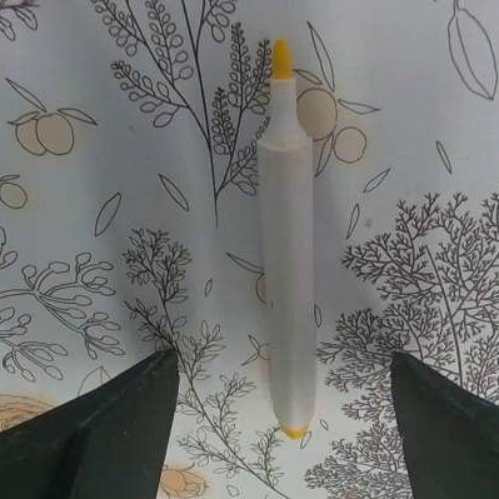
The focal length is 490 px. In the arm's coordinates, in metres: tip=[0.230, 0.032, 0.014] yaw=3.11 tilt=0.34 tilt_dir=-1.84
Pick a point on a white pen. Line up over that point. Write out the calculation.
White pen: at (284, 146)
Spot straight below the gripper: (281, 360)
Offset right in the picture: about 0.001 m
Offset up in the picture: about 0.065 m
Picture right, in the arm's axes = (cos(yaw), sin(yaw)) = (cos(3.11), sin(3.11)) = (-1.000, 0.032)
Picture up, in the arm's axes = (-sin(yaw), cos(yaw)) = (-0.032, -1.000)
Move = offset right * picture right + offset up * picture up = 0.001 * (-1.000, 0.032) + 0.065 * (-0.032, -1.000) = (-0.003, -0.065) m
Target = tip + move = (0.230, 0.032) + (-0.003, -0.065) = (0.227, -0.033) m
Length of the move = sqrt((-0.003)^2 + (-0.065)^2) = 0.065 m
Already lined up (within 0.02 m)? 0.065 >= 0.02, so no
